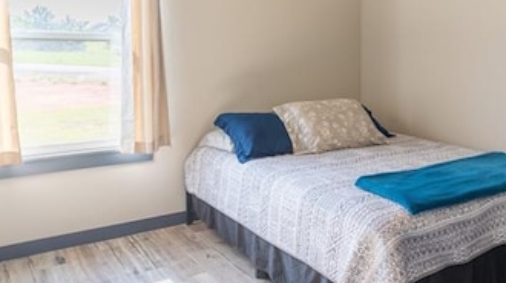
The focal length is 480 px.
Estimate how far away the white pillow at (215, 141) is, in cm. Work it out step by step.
Endpoints: (197, 143), (233, 150)
Physical size ≈ 26.4 cm
Apparent size = √((233 − 197)² + (150 − 143)²) = 37 px
Depth = focal length × physical size ÷ apparent size = 480 × 26.4 ÷ 37 = 342.5 cm
